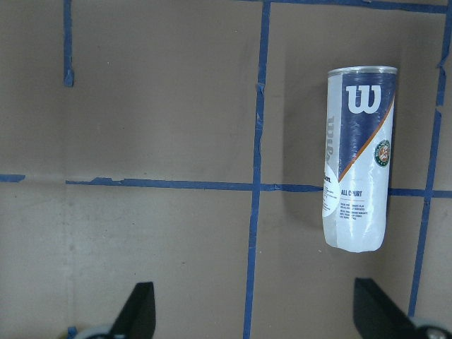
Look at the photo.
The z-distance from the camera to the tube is 15 inches.
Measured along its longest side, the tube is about 8 inches.
